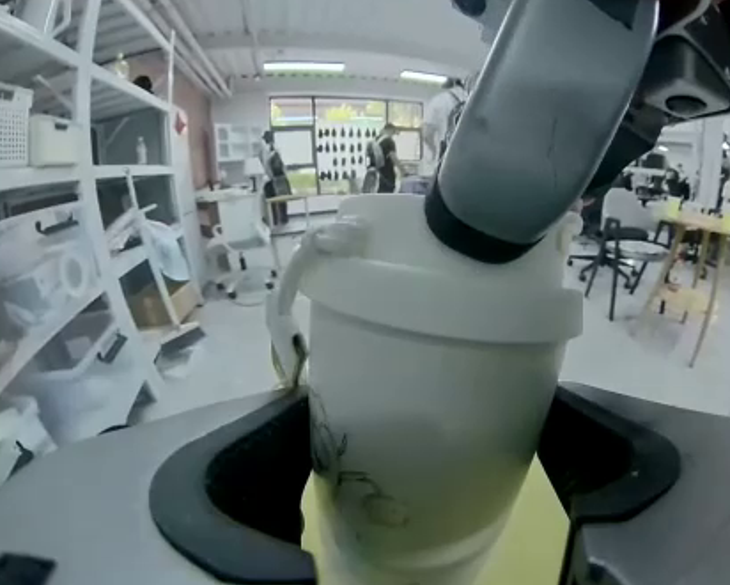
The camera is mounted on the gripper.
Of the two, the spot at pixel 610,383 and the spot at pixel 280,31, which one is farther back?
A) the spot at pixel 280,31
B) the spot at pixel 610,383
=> A)
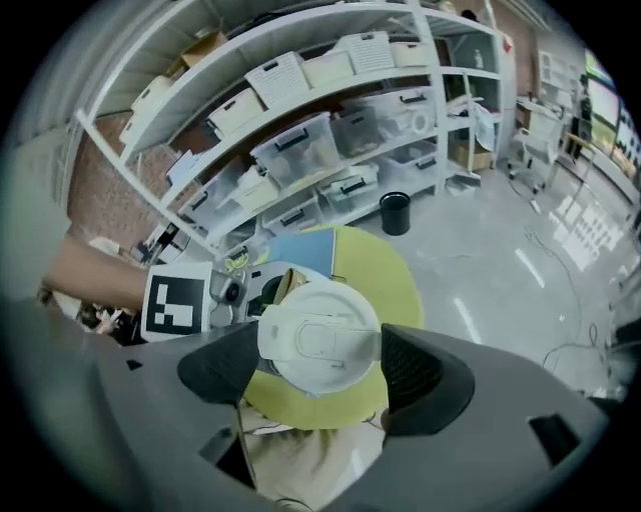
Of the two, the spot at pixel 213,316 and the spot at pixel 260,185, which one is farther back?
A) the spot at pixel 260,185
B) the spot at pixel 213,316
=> A)
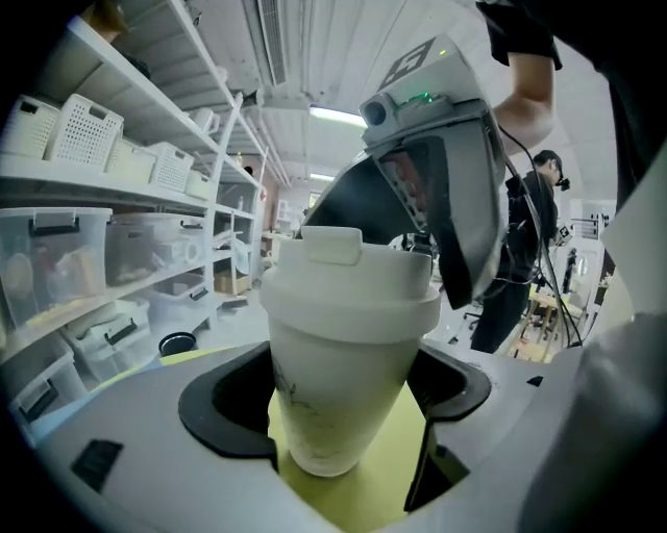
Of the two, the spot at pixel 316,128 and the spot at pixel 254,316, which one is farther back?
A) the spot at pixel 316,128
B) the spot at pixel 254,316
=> A)
